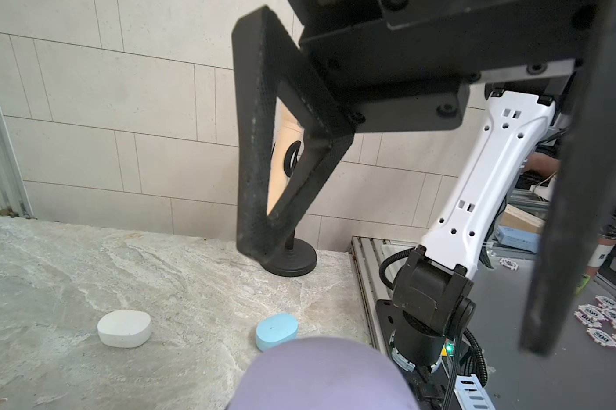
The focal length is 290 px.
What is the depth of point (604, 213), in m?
0.052
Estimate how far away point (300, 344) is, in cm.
8.8
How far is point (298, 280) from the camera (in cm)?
53.1
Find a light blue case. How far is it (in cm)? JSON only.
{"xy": [276, 329], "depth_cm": 39.8}
